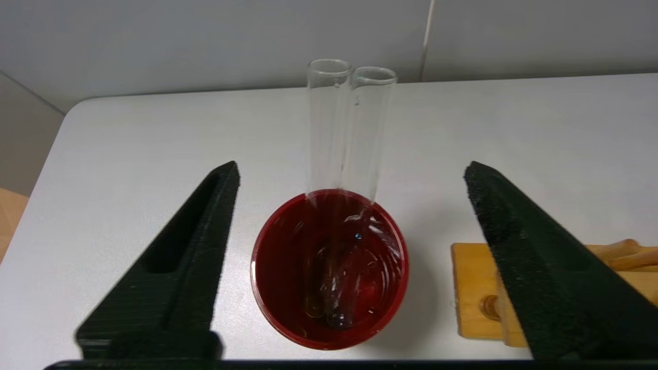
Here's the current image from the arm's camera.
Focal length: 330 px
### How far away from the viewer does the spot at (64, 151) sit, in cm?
Close to 34.8 cm.

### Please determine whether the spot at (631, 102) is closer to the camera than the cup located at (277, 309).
no

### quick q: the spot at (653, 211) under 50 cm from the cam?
yes

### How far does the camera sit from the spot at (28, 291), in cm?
Somewhere near 28.9 cm.

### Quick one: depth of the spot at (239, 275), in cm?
Looks like 27.0 cm.

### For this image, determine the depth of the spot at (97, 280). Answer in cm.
28.5 cm.

